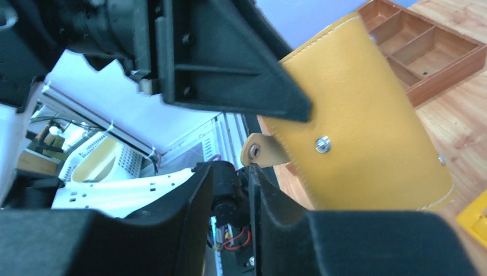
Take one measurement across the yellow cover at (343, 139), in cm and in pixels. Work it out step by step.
Physical size ≈ 6.7 cm
Edge pixels: (296, 167), (408, 101)
Size in pixels = sqrt((408 - 296)^2 + (167 - 101)^2) = 130 px
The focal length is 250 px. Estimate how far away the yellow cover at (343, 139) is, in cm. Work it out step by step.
Distance from the camera = focal length * physical size / size in pixels = 250 * 6.7 / 130 = 12.9 cm
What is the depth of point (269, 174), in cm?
51.3
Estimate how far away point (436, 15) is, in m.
0.479
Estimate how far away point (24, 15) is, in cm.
16.5
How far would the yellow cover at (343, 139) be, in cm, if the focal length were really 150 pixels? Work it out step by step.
Distance from the camera = focal length * physical size / size in pixels = 150 * 6.7 / 130 = 7.7 cm
